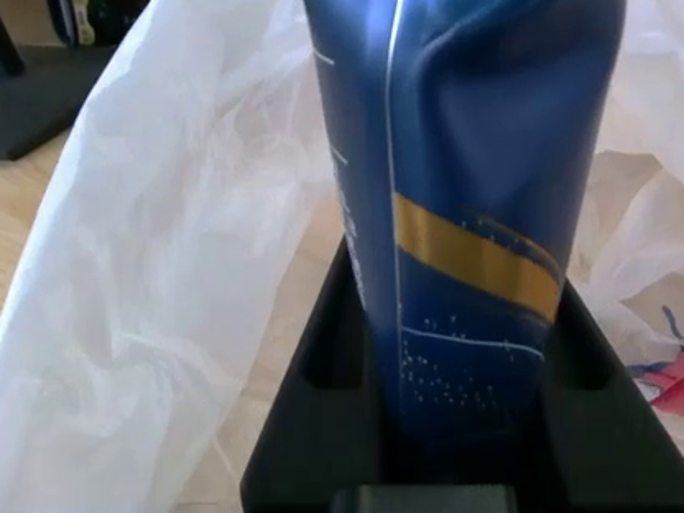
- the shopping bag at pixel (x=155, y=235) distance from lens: 13 centimeters
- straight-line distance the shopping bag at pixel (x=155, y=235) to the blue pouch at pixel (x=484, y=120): 10 centimeters
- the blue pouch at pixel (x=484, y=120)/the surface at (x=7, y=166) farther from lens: the surface at (x=7, y=166)
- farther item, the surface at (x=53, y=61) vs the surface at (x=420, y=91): the surface at (x=53, y=61)
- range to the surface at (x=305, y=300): 20 centimeters
